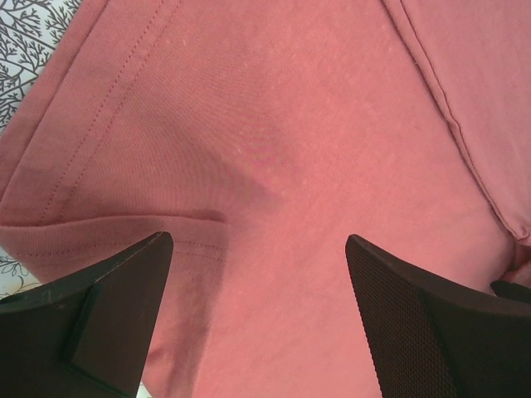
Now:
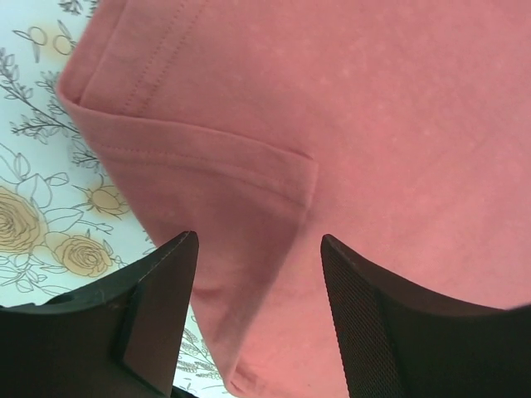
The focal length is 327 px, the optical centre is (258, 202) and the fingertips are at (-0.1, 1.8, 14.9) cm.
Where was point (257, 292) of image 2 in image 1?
[198, 342]
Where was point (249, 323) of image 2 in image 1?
[197, 370]
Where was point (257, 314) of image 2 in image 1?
[201, 359]
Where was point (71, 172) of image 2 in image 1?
out of view
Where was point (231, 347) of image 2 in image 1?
[184, 395]
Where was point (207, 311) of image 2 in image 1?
[154, 372]
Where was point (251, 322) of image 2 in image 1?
[199, 368]
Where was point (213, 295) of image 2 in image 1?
[156, 356]
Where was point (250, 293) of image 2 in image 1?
[192, 344]
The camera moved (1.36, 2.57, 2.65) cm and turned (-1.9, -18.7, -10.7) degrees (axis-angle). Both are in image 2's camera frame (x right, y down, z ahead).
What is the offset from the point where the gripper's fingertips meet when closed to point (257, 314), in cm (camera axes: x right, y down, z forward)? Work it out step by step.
Match in image 1: (201, 359)
Lens distortion: small
Without the rotation = (201, 359) rotated by (1.9, 18.7, 10.7) degrees = (282, 340)
Parallax in y = 340 - 314 = 26 px
Pixels from centre = 340 - 202 = 138 px
Depth = (focal length * move down - pixels from centre * move ahead) / parallax = (327 * 2.57 - 138 * 2.65) / 26 = (840.39 - 365.7) / 26 = 474.69 / 26 = 18.3 cm
Right of the camera = (x - centre x) * depth / focal length = (257 - 258) * 18.3 / 327 = -0.1 cm
Down from the camera = (y - centre y) * depth / focal length = (314 - 202) * 18.3 / 327 = 6.3 cm
From the fingertips = (right, down, depth) - fingertips = (-0.1, 6.3, 18.3) - (-0.1, 1.8, 14.9) = (0.0, 4.5, 3.4) cm
Between the fingers? no
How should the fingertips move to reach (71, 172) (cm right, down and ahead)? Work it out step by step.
Match in image 1: out of view, so can't triangulate
Depth by eye ≈ 14.7 cm
Right of the camera = (x - centre x) * depth / focal length = (71 - 258) * 14.7 / 327 = -8.4 cm
Down from the camera = (y - centre y) * depth / focal length = (172 - 202) * 14.7 / 327 = -1.3 cm
From the fingertips = (right, down, depth) - fingertips = (-8.4, -1.3, 14.7) - (-0.1, 1.8, 14.9) = (-8.3, -3.1, -0.2) cm
Between the fingers? no
